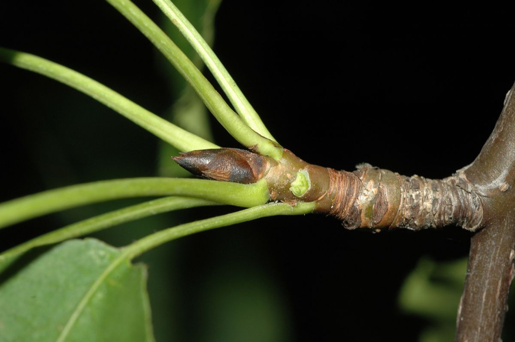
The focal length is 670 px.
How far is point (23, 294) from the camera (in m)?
0.060
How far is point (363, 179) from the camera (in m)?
0.070
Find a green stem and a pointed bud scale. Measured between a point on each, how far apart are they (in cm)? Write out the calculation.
Green stem: pixel (214, 223), depth ≈ 6.1 cm
Pointed bud scale: pixel (225, 164), depth ≈ 6.3 cm
Difference in the image plane ≈ 0.5 cm
Depth difference = 6.3 − 6.1 = 0.2 cm
Straight-line distance = √(difference in the image plane² + depth difference²) = √(0.5² + 0.2²) = 0.5 cm
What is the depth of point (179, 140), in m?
0.065
